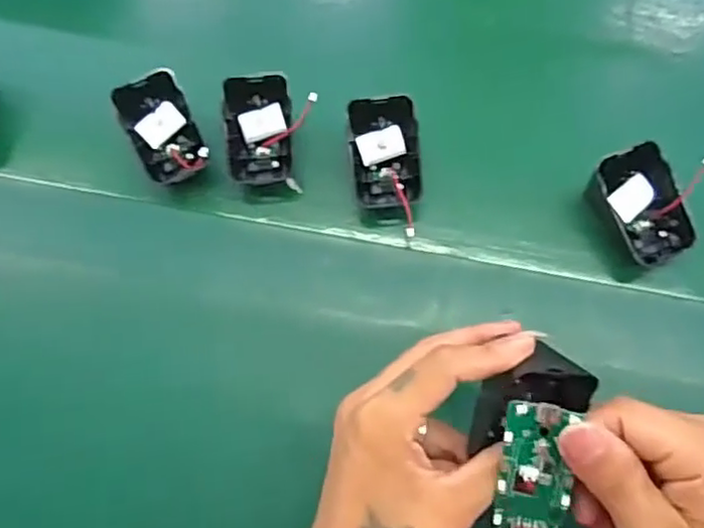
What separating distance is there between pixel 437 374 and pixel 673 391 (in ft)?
0.59

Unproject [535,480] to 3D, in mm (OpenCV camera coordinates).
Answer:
(77, 91, 276)

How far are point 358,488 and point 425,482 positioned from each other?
29 millimetres

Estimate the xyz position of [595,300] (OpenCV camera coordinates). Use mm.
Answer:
(146, 22, 389)

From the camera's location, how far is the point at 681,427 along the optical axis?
0.26 m

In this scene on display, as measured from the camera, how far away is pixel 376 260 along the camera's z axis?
0.41 m

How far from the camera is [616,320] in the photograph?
0.39 m

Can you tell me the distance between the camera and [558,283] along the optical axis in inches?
15.29

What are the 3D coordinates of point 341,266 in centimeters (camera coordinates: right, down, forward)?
(-0.6, 0.2, 41.2)

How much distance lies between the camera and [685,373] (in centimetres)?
37.6

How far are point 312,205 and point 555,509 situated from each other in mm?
241

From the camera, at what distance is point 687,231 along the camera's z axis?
388mm

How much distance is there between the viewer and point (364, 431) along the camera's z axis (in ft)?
0.90

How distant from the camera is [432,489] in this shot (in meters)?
0.28

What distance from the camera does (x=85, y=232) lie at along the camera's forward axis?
1.444 ft
